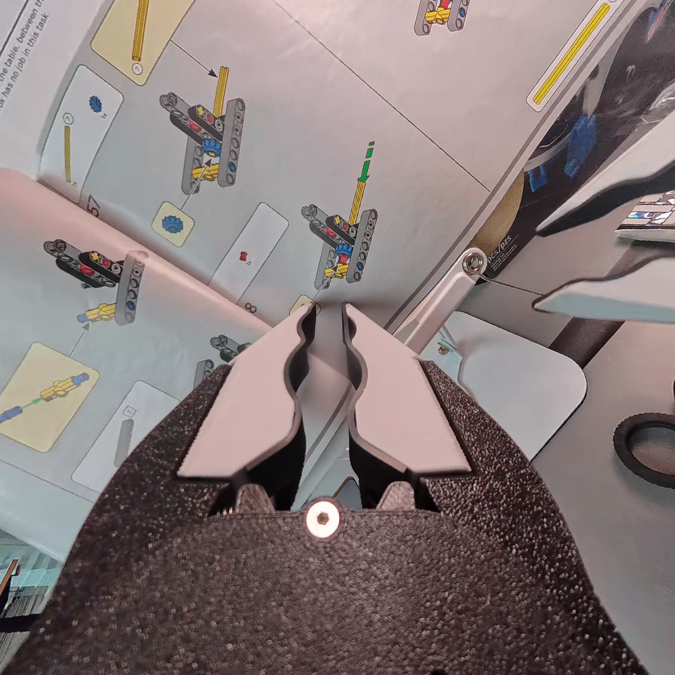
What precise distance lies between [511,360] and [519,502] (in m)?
0.245

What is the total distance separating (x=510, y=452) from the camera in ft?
0.223

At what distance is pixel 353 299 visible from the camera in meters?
0.147

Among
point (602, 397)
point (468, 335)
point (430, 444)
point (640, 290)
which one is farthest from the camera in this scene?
point (468, 335)

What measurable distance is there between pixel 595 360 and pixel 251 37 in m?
0.303

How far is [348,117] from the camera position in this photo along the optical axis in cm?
13.2

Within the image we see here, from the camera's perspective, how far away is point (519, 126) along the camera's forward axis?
141 millimetres

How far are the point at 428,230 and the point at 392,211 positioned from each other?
0.021m

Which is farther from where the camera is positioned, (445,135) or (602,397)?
(602,397)

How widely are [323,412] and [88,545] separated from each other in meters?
0.105

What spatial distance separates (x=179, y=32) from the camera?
12.1 centimetres

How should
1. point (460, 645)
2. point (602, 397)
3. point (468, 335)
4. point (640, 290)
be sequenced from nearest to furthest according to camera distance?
point (460, 645)
point (640, 290)
point (602, 397)
point (468, 335)

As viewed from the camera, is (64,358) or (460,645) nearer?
(460,645)

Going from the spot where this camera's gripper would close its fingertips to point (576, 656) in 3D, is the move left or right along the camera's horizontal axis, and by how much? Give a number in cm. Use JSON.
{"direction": "right", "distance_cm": 3.2}

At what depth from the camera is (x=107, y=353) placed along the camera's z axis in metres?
0.135

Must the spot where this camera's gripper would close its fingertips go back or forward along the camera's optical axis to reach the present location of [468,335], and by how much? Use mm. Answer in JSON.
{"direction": "forward", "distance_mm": 158}

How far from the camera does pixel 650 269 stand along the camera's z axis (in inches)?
3.94

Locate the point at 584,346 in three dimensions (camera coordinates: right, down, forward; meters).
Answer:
(0.204, 0.008, 0.234)

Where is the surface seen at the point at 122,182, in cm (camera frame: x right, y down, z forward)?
(-9.9, -7.1, 13.1)

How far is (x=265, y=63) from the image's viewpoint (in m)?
0.124

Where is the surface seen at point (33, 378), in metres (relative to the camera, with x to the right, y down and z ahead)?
(-0.143, 0.019, 0.133)

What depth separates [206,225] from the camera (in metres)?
0.135

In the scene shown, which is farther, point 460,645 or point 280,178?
point 280,178

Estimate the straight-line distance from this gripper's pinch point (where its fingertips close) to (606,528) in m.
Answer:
0.224

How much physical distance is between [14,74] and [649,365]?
1.340 feet

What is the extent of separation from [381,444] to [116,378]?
0.136 m

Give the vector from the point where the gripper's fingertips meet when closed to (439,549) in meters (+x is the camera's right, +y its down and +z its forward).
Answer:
(0.017, 0.050, -0.105)
